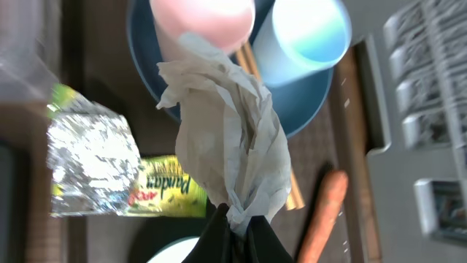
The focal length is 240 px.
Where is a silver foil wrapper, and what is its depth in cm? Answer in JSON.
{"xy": [93, 157], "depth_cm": 18.8}
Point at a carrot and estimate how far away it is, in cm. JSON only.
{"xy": [333, 188], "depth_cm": 25.7}
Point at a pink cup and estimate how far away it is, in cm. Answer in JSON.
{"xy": [220, 19], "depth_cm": 17.6}
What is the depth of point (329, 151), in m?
0.293
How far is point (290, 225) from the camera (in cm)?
26.0
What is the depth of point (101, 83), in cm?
21.8
